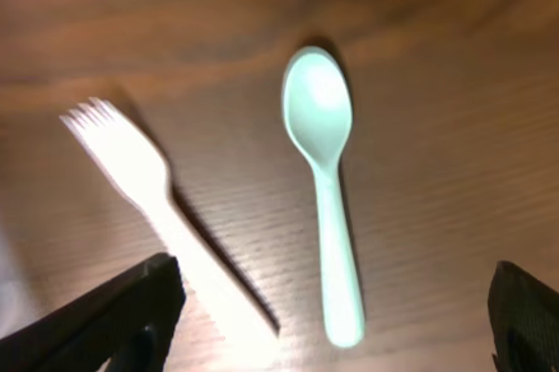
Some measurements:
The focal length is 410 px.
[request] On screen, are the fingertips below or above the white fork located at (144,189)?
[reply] In the shot, the fingertips are below the white fork located at (144,189).
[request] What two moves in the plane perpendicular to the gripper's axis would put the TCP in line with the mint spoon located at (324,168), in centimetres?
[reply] The sideways and vertical offset from the gripper's axis to the mint spoon located at (324,168) is 0.4 centimetres to the left and 2.8 centimetres down.
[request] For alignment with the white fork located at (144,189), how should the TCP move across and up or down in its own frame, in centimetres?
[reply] Shift 9.3 centimetres to the left and 3.6 centimetres down.
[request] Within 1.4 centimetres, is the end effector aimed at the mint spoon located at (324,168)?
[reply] No.
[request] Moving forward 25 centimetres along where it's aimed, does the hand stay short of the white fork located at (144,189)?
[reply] No.
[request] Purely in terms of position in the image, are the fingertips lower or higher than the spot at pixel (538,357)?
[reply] In the image, the fingertips appear higher than the spot at pixel (538,357).
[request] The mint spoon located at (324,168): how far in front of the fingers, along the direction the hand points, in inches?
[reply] 4.4 inches or so.
